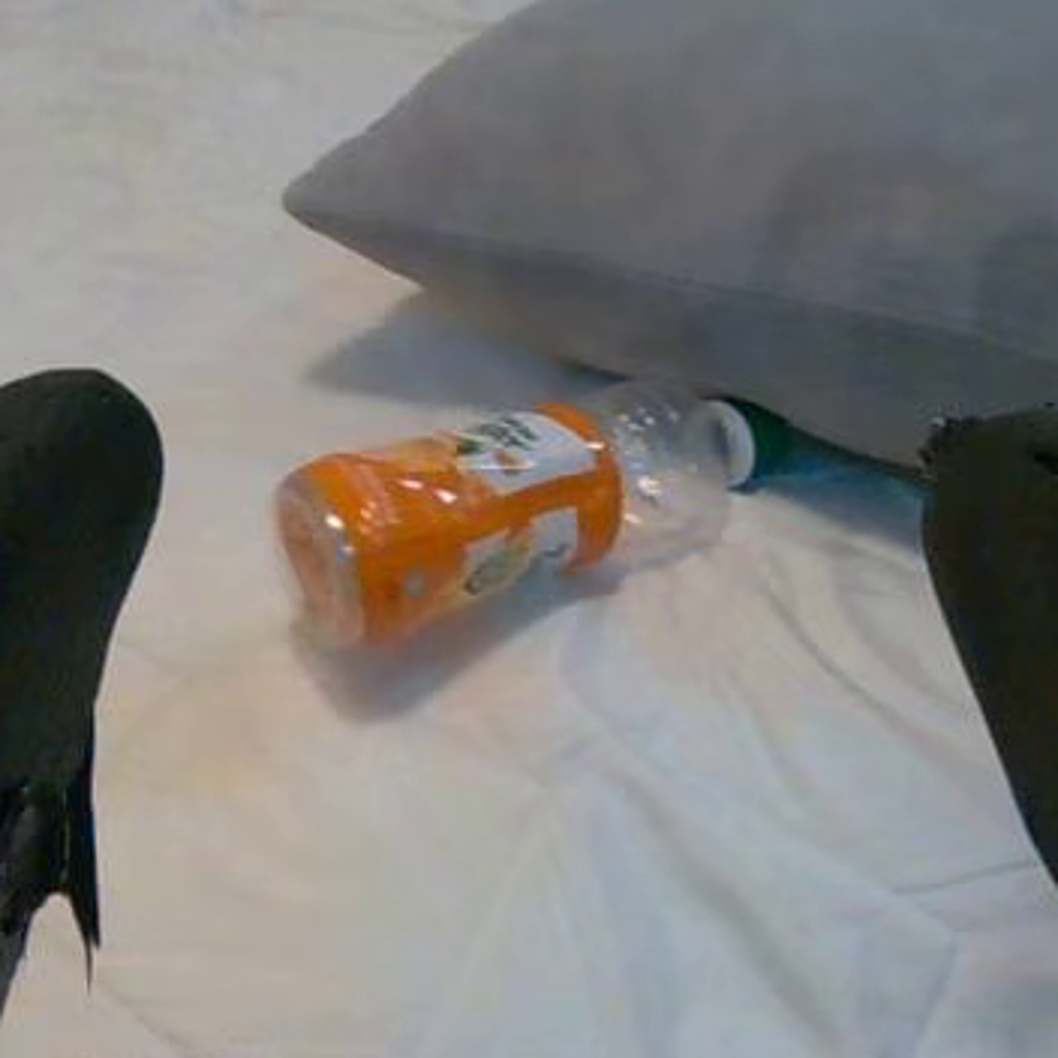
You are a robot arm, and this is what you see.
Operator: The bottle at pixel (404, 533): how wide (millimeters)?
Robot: 48 mm
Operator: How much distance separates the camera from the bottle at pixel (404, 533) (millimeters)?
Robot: 339 mm
